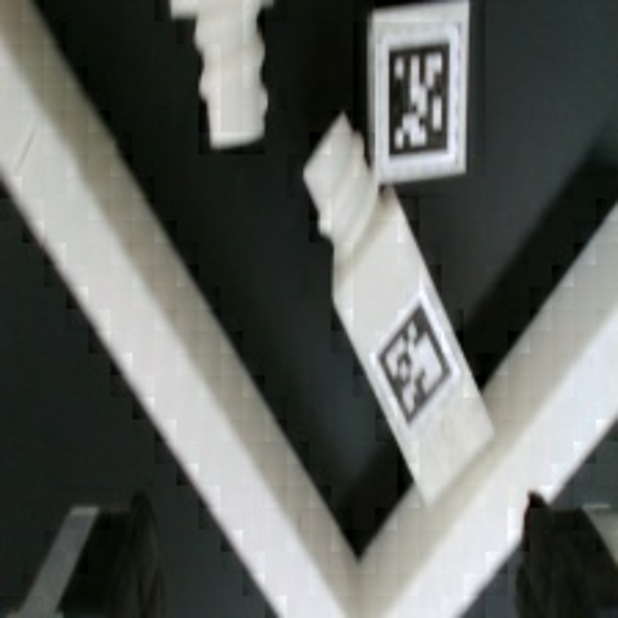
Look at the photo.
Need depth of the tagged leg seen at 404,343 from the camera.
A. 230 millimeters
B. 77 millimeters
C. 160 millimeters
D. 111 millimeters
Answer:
C.
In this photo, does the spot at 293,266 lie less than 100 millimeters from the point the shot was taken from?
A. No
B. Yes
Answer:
A.
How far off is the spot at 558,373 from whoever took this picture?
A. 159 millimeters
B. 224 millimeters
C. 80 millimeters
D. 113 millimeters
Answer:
A.
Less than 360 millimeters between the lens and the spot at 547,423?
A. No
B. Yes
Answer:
B.
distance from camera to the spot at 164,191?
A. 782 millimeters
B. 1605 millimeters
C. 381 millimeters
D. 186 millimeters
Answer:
D.
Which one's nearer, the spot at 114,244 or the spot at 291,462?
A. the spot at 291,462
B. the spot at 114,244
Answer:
B.
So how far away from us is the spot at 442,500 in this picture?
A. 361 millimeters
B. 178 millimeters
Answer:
B.
